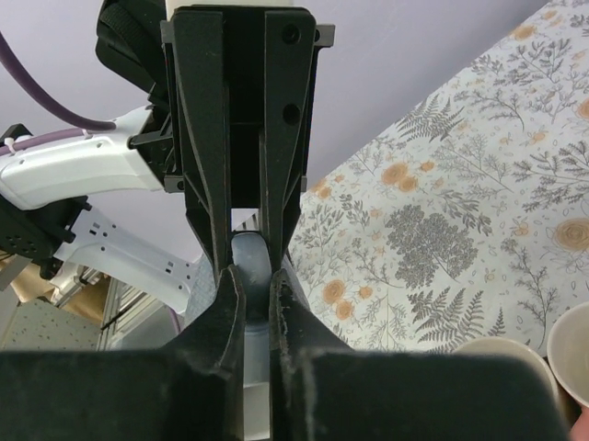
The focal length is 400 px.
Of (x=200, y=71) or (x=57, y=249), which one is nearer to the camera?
(x=200, y=71)

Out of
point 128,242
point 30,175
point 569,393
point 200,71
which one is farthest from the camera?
point 128,242

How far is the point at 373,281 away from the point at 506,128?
283 mm

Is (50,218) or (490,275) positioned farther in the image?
(490,275)

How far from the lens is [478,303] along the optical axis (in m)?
0.461

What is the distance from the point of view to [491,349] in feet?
1.089

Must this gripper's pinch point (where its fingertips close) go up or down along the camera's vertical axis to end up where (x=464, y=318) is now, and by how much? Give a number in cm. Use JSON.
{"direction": "down", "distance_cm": 9.0}

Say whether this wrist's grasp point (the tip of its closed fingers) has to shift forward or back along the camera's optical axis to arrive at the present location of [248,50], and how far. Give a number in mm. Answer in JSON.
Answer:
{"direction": "forward", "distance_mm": 23}

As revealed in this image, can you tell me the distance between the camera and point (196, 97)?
0.161m

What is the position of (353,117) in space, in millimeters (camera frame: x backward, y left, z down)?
(-787, -113, -201)

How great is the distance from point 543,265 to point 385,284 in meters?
0.184

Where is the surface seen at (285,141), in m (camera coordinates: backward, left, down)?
(-0.170, 0.004, -0.033)

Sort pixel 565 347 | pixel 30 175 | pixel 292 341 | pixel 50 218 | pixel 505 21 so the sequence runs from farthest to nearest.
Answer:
pixel 505 21, pixel 50 218, pixel 30 175, pixel 565 347, pixel 292 341

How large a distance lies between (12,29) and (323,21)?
1.626 ft

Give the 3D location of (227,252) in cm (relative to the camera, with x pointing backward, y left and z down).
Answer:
(-15.6, 2.7, 1.3)

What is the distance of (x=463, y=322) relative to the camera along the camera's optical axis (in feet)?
1.503

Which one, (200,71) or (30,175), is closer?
(200,71)

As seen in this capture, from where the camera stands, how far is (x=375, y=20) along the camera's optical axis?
0.689 metres

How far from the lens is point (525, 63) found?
0.624 meters

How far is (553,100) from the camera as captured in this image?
55.4cm

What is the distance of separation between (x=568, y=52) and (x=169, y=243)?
78.2 cm

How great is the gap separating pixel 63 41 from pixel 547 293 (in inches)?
29.30

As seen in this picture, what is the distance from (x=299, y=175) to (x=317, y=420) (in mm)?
178

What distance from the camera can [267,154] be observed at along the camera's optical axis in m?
0.167

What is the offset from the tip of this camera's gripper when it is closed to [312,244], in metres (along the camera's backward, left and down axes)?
(-0.548, -0.043, 0.022)

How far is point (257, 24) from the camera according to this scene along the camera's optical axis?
0.557 feet

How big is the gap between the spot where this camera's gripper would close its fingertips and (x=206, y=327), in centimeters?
6.4
